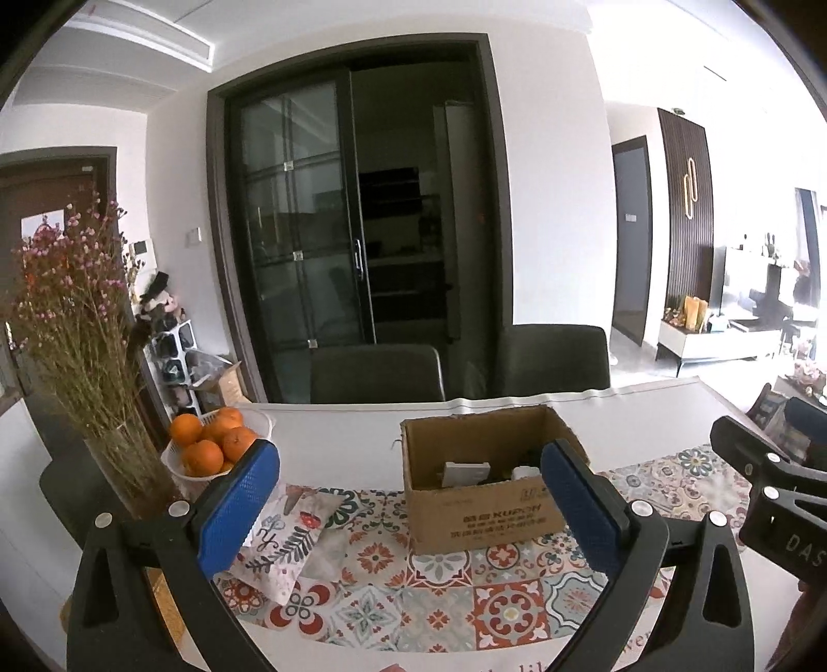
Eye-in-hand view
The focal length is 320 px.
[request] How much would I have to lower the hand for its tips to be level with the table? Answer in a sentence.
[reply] I'd estimate 34.3 cm.
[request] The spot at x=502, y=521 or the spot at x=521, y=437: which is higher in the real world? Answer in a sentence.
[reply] It's the spot at x=521, y=437.
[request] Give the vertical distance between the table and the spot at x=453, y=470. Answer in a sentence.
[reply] Its height is 5.9 cm.
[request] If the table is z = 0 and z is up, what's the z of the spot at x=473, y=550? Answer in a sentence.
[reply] Its height is 0.0 cm.
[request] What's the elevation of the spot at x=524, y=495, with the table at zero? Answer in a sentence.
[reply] Its height is 12.2 cm.
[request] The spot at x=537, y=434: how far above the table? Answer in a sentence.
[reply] It's 9.6 cm up.
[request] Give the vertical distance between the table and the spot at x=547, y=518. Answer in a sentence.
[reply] Its height is 5.6 cm.
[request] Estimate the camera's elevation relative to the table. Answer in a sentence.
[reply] The camera is at 42.6 cm.
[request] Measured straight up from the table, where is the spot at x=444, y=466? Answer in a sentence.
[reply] Its height is 5.4 cm.
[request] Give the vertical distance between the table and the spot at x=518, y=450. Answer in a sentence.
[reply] Its height is 6.7 cm.
